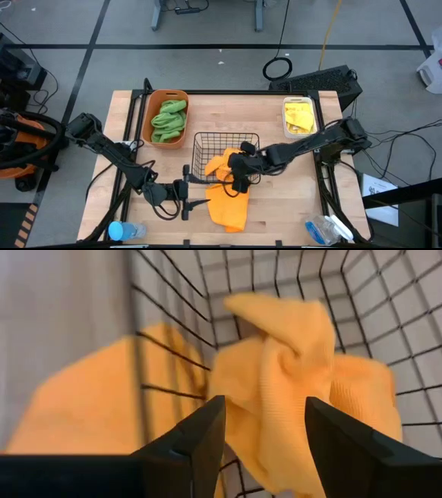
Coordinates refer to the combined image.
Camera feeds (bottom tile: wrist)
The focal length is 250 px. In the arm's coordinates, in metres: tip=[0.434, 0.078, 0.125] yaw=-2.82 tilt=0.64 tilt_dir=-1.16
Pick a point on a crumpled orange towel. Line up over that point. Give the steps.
Crumpled orange towel: pixel (289, 354)
Spot straight below the gripper: (266, 413)
Error right in the picture ≈ 0.017 m
Error up in the picture ≈ 0.041 m
Picture right, in the arm's axes = (cos(yaw), sin(yaw)) = (cos(-2.82), sin(-2.82)) = (-0.949, -0.316)
Picture up, in the arm's axes = (-sin(yaw), cos(yaw)) = (0.316, -0.949)
Move = error right · picture right + error up · picture up = 0.017 · (-0.949, -0.316) + 0.041 · (0.316, -0.949) = (-0.003, -0.044) m
New position = tip + move = (0.434, 0.078) + (-0.003, -0.044) = (0.431, 0.034) m
Length of the move = √((-0.003)² + (-0.044)²) = 0.044 m
Already lined up (within 0.02 m)? 0.044 ≥ 0.02, so no
